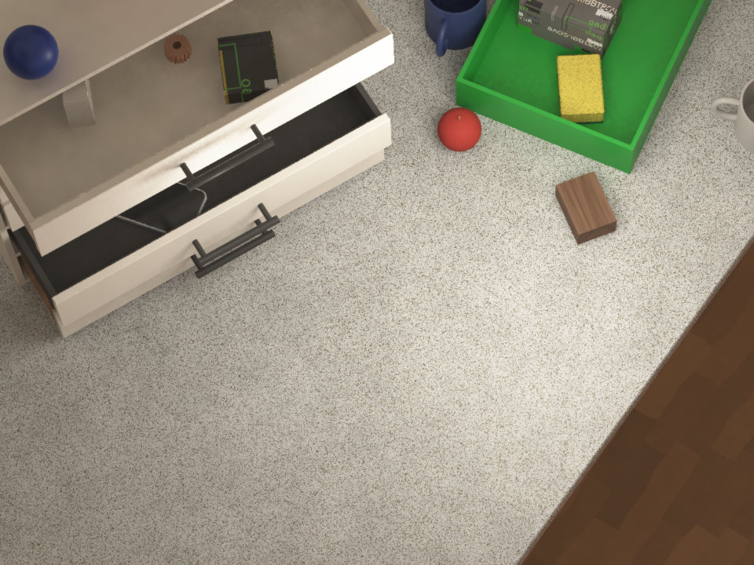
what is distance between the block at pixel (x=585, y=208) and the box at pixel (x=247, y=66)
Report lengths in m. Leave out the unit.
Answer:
0.56
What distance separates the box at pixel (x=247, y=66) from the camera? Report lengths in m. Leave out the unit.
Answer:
3.47
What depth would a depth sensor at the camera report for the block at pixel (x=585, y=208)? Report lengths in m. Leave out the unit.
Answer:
3.77
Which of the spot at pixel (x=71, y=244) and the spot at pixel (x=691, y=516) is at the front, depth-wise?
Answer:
spot at pixel (x=71, y=244)
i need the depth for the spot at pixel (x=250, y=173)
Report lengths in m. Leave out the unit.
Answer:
3.73
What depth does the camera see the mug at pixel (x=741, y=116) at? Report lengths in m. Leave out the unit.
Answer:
3.78
